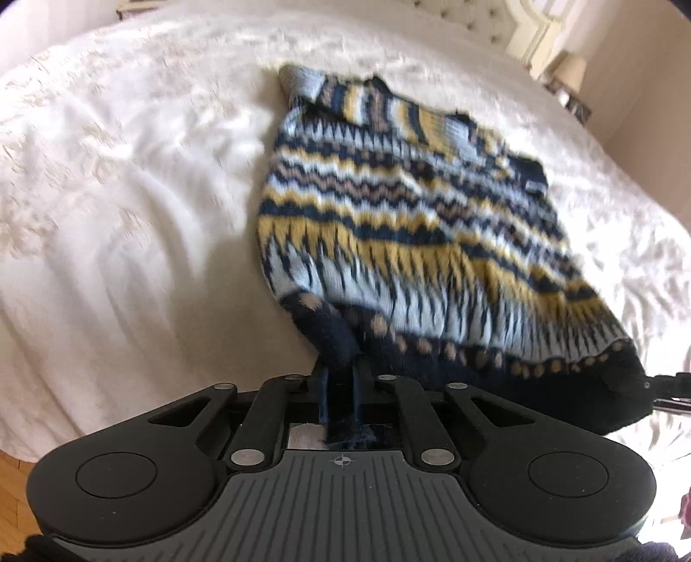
In the comparison between the spot at pixel (214, 83) and the spot at pixel (204, 151), the closer to the camera is the spot at pixel (204, 151).
Of the spot at pixel (82, 237) and the spot at pixel (458, 38), the shallower in depth is the spot at pixel (82, 237).
Relative to the camera, the spot at pixel (214, 138) sits at a depth of 27.0 cm.
From the lens, the spot at pixel (176, 156) is about 24.3 cm away.
distance from the spot at pixel (391, 198) to the spot at pixel (176, 156) is roughly 20.2 cm
Judging by eye, the spot at pixel (391, 198) is 28.0 cm from the camera.
The vector from the spot at pixel (214, 83) to the spot at pixel (214, 138) has a length of 14.0 cm.
